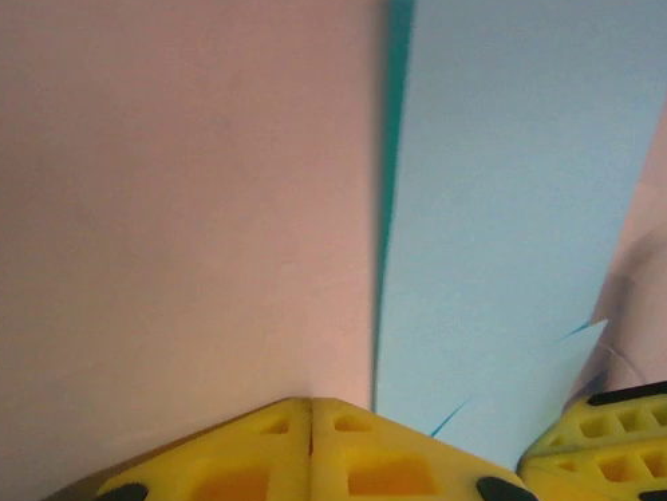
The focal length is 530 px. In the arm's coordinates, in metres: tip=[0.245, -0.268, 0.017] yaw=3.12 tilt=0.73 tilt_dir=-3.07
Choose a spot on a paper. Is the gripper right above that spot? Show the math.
Paper: pixel (541, 66)
Spot straight below the gripper: (304, 419)
Error right in the picture: about 0.063 m
Error up in the picture: about 0.056 m
Picture right, in the arm's axes = (cos(yaw), sin(yaw)) = (cos(3.12), sin(3.12)) = (-1.000, 0.022)
Picture up, in the arm's axes = (-sin(yaw), cos(yaw)) = (-0.022, -1.000)
Move = error right * picture right + error up * picture up = 0.063 * (-1.000, 0.022) + 0.056 * (-0.022, -1.000) = (-0.064, -0.055) m
Goal = tip + move = (0.245, -0.268) + (-0.064, -0.055) = (0.181, -0.323) m
Length of the move = sqrt((-0.064)^2 + (-0.055)^2) = 0.084 m
Lined up (within 0.02 m)? 0.084 >= 0.02, so no
